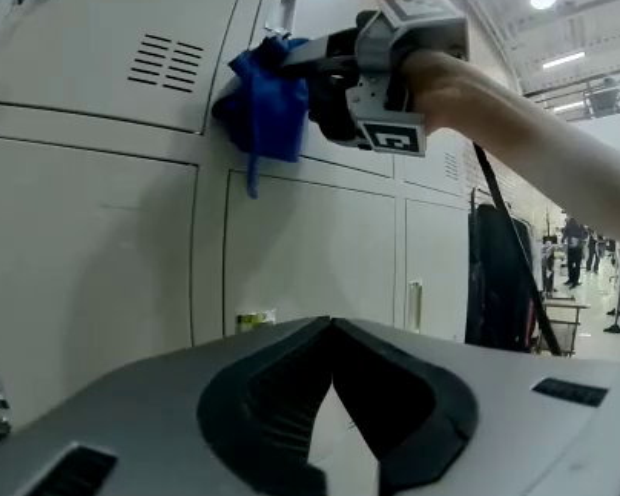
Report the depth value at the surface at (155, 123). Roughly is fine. 18 cm
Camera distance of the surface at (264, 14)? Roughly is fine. 21 cm
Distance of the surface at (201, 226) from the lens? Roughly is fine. 21 cm
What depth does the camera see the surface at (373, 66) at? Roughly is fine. 14 cm
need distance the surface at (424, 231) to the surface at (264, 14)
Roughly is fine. 45 cm
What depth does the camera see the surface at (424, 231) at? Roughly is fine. 41 cm
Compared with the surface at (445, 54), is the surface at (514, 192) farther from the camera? yes
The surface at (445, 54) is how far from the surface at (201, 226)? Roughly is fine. 27 cm
